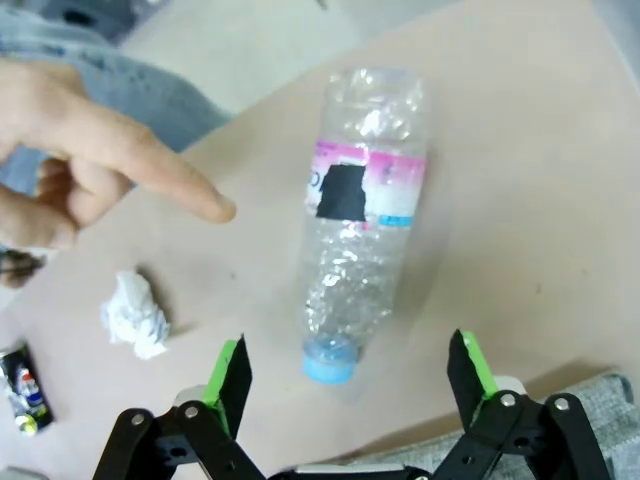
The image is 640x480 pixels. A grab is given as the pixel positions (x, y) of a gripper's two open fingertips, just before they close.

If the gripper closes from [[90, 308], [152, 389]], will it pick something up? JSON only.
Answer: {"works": false, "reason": "misses"}

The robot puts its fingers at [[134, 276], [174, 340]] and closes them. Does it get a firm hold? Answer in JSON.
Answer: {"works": false, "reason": "too_narrow"}

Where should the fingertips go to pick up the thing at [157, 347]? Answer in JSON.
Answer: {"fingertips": [[112, 292], [193, 342]]}

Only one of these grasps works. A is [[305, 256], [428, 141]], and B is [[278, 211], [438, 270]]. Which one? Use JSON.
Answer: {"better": "B", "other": "slips"}

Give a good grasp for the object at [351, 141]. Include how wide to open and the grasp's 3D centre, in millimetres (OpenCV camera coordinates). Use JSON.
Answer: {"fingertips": [[290, 225], [426, 256]], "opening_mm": 73, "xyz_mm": [20, -4, 188]}

